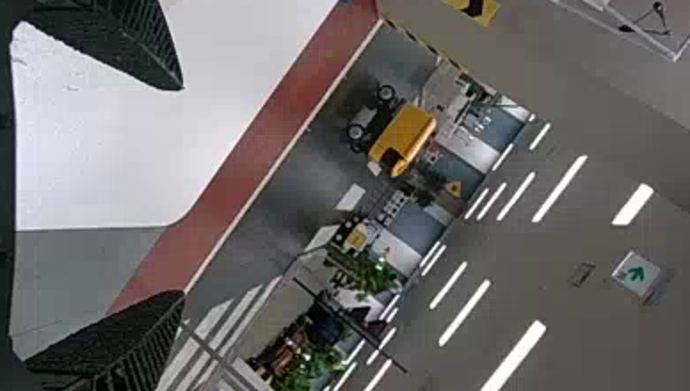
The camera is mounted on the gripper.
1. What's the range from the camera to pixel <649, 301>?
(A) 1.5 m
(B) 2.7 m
(B) 2.7 m
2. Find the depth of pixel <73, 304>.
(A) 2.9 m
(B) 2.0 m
(B) 2.0 m
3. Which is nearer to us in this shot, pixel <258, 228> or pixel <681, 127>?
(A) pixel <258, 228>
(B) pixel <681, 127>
(B) pixel <681, 127>
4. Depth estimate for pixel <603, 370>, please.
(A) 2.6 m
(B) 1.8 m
(A) 2.6 m
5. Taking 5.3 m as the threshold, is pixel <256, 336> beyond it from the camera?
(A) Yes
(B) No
(A) Yes
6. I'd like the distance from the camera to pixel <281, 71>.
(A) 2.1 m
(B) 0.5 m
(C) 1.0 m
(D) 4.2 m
(B) 0.5 m
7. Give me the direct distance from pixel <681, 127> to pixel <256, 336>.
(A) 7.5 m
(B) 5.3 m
(A) 7.5 m
